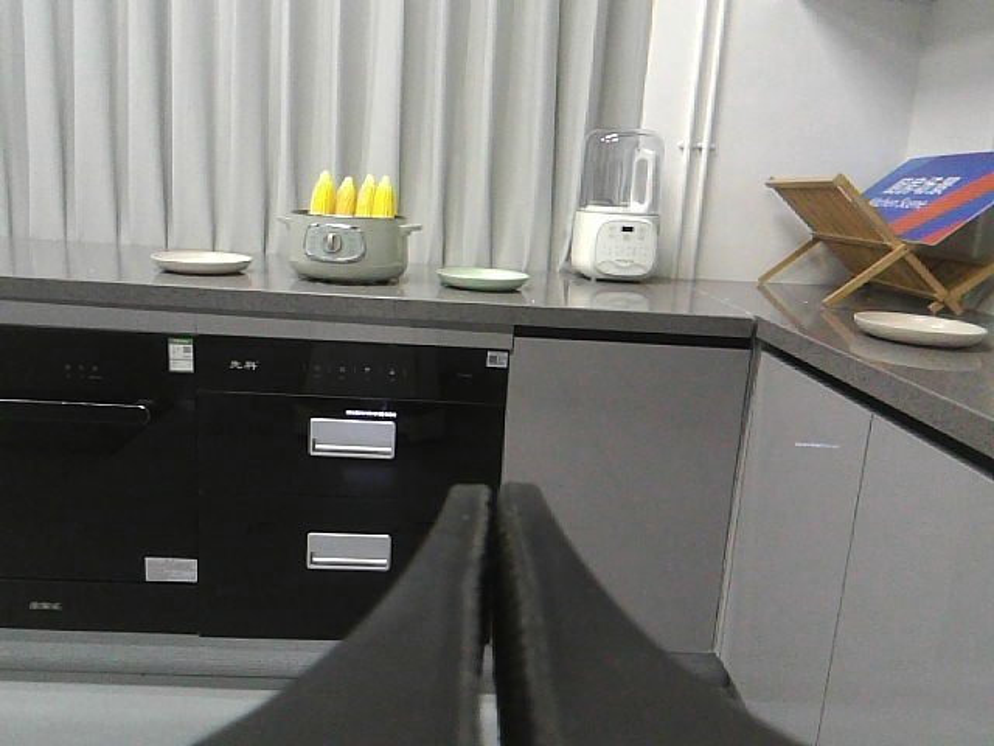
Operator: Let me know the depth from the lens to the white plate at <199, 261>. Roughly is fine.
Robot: 1.6m.
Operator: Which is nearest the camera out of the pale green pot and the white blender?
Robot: The pale green pot.
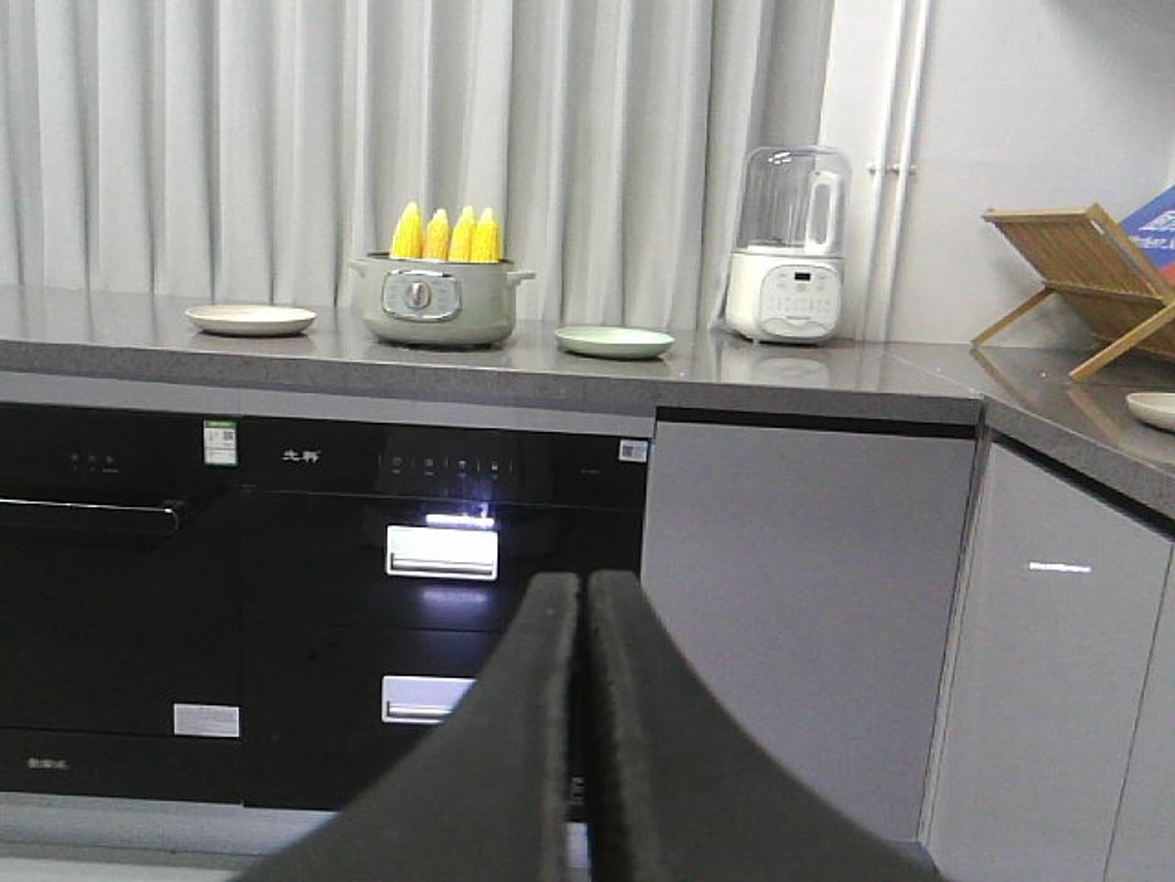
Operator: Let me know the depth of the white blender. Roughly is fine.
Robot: 1.7m.
